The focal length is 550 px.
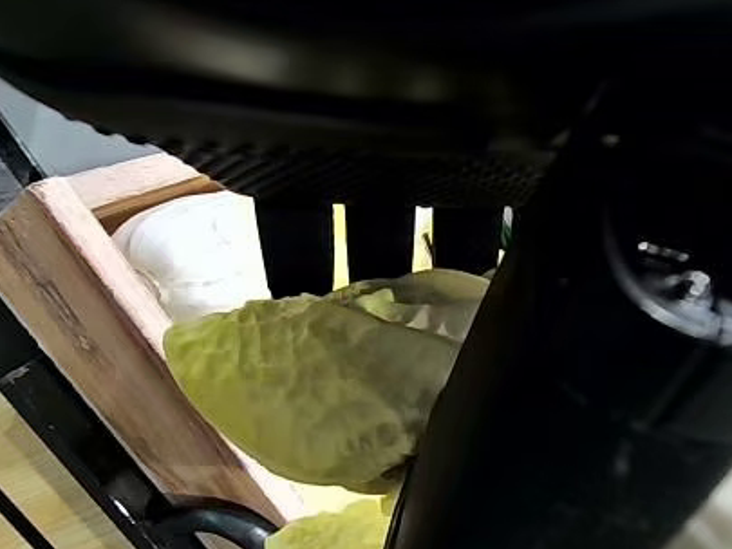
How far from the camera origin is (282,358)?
0.313ft

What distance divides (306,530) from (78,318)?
6.76 inches

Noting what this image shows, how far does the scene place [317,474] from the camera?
0.301 ft

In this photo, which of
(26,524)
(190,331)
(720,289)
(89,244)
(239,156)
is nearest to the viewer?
(720,289)

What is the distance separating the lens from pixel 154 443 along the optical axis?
0.266 meters

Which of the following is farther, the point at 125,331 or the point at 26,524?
the point at 26,524

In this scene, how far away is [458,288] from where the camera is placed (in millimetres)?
100

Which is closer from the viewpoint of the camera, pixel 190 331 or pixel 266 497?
pixel 190 331

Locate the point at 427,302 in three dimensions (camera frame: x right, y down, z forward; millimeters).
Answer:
(11, 5, 98)

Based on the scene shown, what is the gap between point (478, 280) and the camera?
0.099 metres

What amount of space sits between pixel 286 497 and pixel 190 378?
18.4 cm

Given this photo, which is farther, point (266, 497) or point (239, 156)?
point (266, 497)

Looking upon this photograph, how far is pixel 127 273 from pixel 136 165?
3.21 inches

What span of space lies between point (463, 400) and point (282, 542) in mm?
86

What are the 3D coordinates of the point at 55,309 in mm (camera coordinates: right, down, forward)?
(-133, 17, 256)

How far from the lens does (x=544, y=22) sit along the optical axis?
0.166ft

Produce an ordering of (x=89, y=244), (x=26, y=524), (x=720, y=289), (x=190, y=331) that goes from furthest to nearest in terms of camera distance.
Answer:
(x=26, y=524)
(x=89, y=244)
(x=190, y=331)
(x=720, y=289)

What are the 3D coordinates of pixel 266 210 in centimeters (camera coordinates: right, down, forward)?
(-1.8, -1.1, 10.5)

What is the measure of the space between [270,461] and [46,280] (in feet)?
0.652

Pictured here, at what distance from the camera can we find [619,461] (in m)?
0.057

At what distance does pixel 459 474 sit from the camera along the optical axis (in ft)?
0.222

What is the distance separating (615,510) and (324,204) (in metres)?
0.068

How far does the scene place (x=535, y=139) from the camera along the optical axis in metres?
0.062
